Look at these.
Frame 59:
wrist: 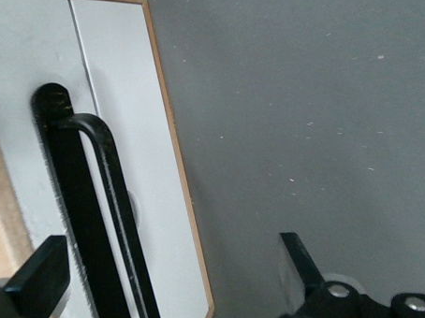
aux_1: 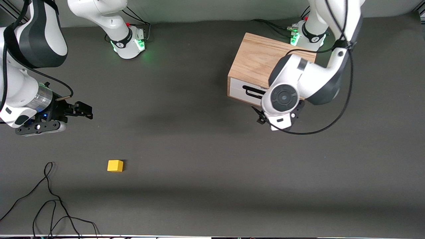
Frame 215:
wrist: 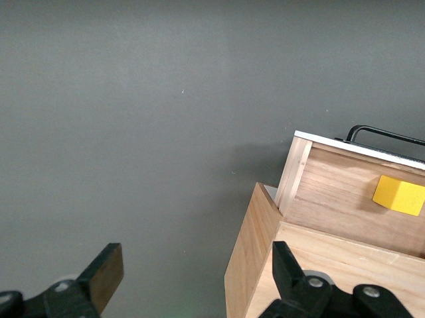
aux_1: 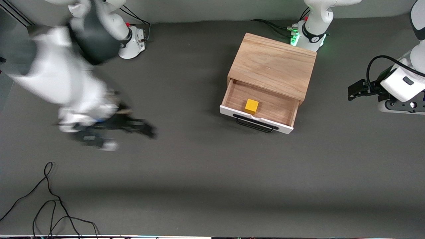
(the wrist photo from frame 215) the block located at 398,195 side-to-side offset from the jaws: Right: 12 in.
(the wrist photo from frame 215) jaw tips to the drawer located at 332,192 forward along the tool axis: 11 in.
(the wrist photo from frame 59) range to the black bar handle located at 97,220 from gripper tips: 3 in.
